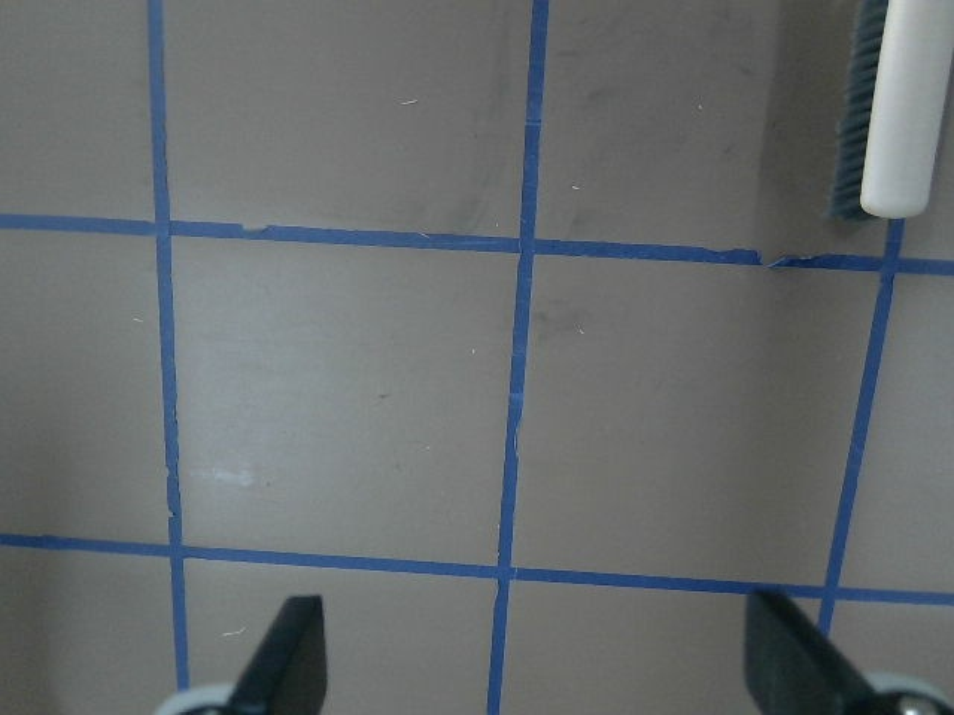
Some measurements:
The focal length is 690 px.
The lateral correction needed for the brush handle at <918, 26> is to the right.
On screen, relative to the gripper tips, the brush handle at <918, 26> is higher.
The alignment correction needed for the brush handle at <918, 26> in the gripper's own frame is 221 mm right and 214 mm up.
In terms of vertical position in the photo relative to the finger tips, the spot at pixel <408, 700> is further down.
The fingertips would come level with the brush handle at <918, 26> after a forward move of 233 mm.
